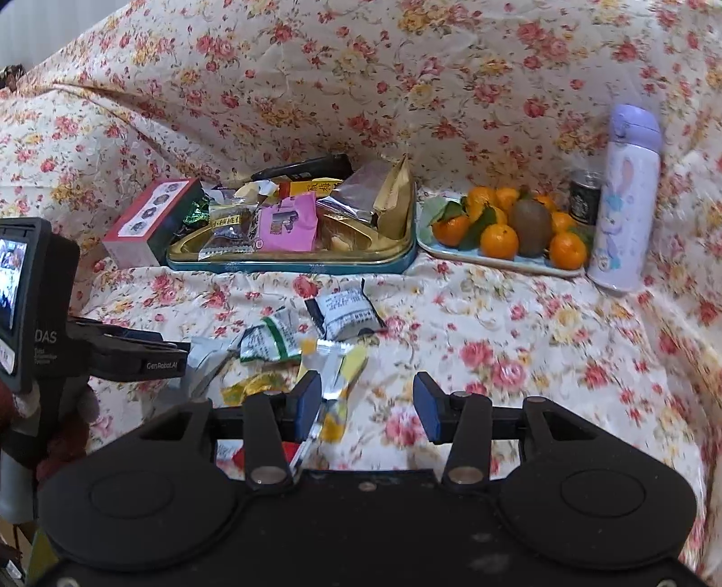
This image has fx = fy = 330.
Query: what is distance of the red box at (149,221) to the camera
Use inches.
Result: Approx. 14.1 inches.
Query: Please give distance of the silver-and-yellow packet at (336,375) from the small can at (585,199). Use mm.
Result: Approx. 324 millimetres.
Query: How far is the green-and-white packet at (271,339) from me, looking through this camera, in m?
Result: Approx. 0.259 metres.
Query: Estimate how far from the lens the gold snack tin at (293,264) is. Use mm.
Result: Approx. 324 millimetres.
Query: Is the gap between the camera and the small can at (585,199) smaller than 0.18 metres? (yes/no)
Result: No.
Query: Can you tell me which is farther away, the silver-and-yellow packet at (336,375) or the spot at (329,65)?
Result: The spot at (329,65).
